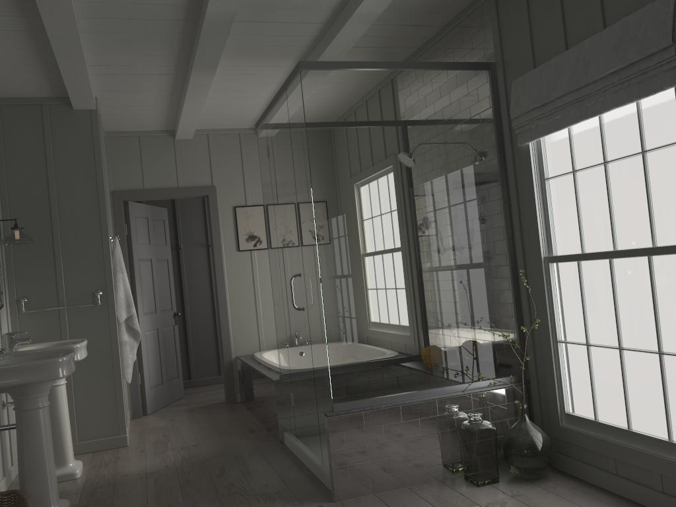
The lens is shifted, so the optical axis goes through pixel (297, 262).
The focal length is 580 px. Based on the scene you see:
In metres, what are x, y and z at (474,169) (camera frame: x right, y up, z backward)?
(1.05, 0.55, -3.43)

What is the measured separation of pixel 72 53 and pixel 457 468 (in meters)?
3.33

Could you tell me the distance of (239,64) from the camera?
4261 millimetres

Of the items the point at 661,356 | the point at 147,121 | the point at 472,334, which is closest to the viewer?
the point at 661,356

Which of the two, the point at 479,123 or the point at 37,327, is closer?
the point at 479,123

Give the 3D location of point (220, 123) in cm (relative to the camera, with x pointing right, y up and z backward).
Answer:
(-75, 137, -574)

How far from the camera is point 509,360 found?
3.43 meters

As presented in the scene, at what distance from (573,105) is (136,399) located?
4497mm

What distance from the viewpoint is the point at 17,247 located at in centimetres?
447

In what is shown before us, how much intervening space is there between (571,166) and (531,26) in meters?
0.80

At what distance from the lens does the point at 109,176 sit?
5643 millimetres

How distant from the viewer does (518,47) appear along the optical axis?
3246 mm

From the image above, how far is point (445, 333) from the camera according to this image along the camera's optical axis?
10.9 feet

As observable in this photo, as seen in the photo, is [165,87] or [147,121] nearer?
[165,87]

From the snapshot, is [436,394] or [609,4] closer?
[609,4]

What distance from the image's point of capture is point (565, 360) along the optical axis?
3.12 metres

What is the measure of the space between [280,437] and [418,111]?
2464mm

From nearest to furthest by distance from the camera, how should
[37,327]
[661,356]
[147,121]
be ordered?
[661,356] → [37,327] → [147,121]

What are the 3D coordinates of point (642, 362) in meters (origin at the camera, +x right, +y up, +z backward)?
(1.56, -0.45, -2.64)

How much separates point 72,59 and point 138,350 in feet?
9.72

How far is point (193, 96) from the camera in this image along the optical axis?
4562 mm

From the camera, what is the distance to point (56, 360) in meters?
3.02

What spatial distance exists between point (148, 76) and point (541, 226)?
2.94 m
